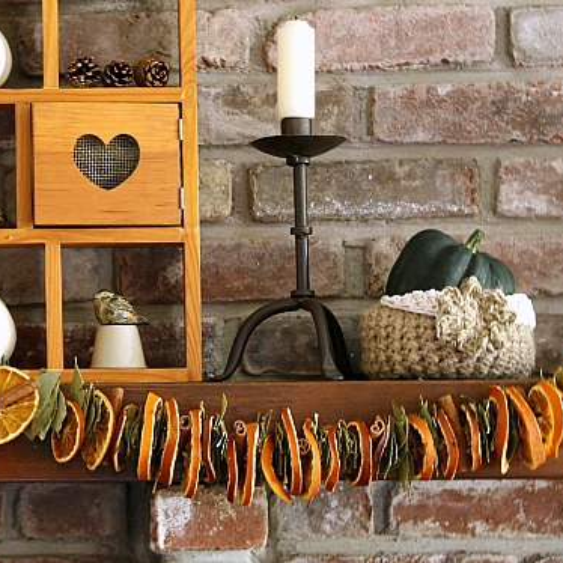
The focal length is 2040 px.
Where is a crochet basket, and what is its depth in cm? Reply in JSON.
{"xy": [447, 348], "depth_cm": 173.9}
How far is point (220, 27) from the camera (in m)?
1.95
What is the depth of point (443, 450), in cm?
171.6
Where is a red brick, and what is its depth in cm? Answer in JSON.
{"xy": [508, 511], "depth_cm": 191.1}
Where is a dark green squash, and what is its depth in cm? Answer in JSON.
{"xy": [446, 264], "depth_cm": 177.9}
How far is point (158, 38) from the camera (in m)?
1.95
